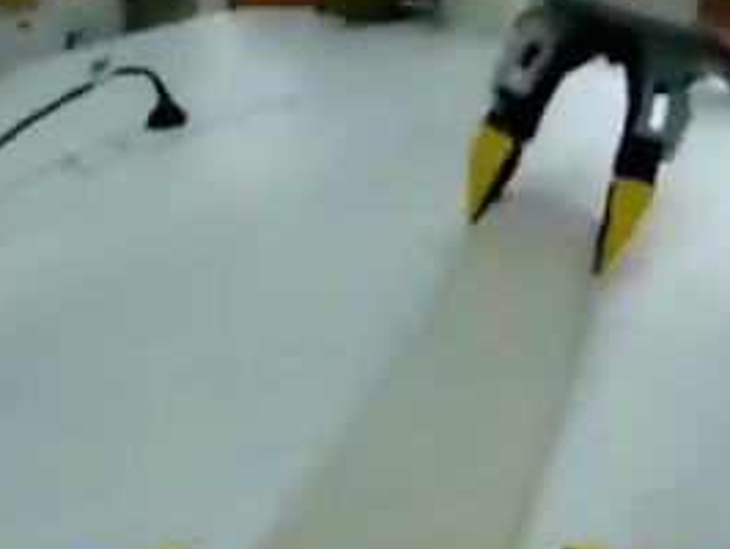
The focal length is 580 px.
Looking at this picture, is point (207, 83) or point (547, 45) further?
point (207, 83)

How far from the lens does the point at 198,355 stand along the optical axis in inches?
8.90

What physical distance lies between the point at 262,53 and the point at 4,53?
7.262 feet

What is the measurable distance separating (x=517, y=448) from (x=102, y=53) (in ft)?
2.913

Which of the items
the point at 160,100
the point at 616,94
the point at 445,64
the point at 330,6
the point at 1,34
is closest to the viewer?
the point at 160,100

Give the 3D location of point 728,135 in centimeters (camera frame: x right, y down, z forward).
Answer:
(37.4, -15.0, 50.0)

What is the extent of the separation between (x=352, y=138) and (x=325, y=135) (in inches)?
0.90

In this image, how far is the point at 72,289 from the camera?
0.266 m

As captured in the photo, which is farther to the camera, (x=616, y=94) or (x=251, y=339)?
(x=616, y=94)

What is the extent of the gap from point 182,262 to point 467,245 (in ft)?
0.469

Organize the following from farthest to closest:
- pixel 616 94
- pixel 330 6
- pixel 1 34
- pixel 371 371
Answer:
pixel 1 34 > pixel 330 6 > pixel 616 94 > pixel 371 371

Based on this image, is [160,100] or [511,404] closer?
[511,404]

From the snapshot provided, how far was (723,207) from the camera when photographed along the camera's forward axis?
35.2 cm

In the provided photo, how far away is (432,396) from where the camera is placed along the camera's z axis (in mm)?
194

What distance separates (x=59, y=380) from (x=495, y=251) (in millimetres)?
202

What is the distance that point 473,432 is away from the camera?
0.592ft

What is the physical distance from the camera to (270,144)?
1.383 ft

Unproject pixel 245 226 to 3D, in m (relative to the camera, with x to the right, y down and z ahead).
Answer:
(-0.066, -0.027, 0.314)

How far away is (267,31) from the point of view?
859mm

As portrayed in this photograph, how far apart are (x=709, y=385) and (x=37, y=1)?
2969 mm

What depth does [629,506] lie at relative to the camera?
0.162 m

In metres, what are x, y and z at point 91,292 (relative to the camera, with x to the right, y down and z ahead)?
(-0.135, 0.007, 0.263)

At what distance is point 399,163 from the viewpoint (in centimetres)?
38.7
